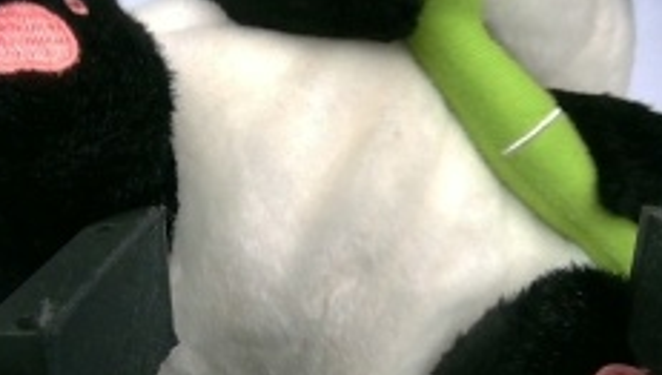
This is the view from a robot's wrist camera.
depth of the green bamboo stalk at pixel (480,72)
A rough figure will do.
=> 12cm, roughly.
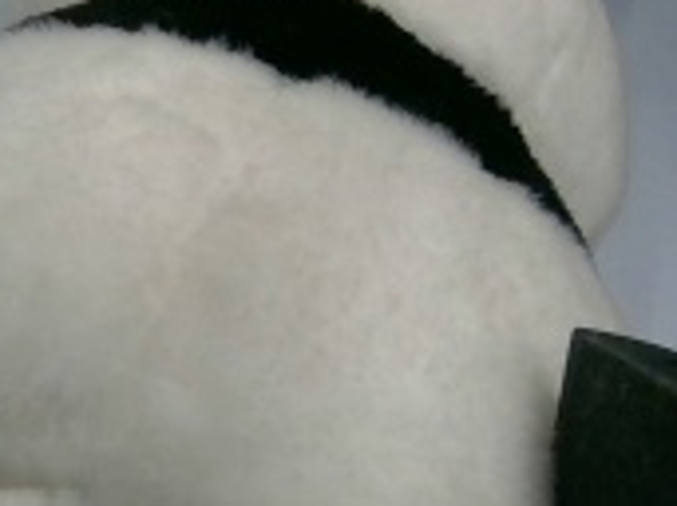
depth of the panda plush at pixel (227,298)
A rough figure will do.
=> 11cm, roughly.
